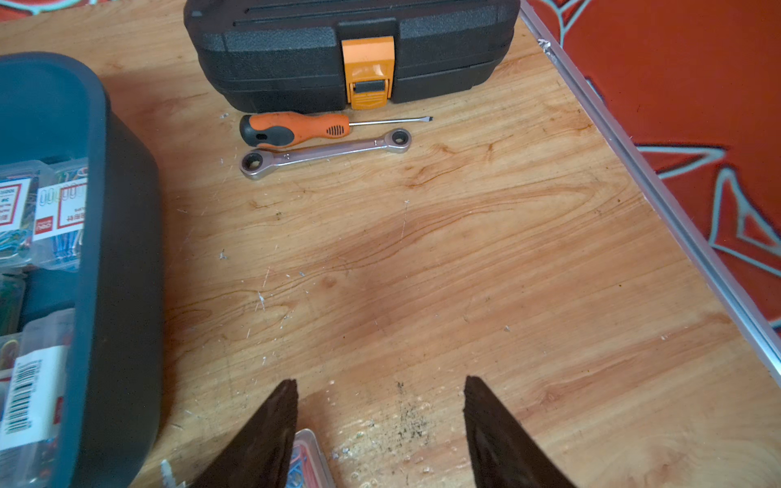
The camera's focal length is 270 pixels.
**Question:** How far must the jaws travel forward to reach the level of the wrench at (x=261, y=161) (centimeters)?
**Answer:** approx. 15.7 centimeters

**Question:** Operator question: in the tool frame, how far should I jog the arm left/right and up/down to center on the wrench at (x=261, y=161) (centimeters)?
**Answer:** left: 9.8 centimeters, up: 4.2 centimeters

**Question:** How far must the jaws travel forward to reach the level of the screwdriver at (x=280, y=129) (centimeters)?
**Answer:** approx. 16.1 centimeters

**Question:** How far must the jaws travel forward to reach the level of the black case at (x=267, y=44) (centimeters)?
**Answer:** approx. 15.3 centimeters

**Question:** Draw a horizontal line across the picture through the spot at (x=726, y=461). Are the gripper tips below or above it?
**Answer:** above

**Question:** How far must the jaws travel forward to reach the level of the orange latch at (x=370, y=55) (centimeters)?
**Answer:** approx. 16.4 centimeters

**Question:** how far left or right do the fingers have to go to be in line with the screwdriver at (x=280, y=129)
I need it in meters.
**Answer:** left: 0.080 meters

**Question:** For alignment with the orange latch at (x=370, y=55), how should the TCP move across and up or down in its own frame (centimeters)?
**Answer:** left: 1.1 centimeters, up: 11.0 centimeters

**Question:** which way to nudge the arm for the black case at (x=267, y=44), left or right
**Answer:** left

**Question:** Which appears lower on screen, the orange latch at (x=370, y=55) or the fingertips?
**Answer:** the fingertips

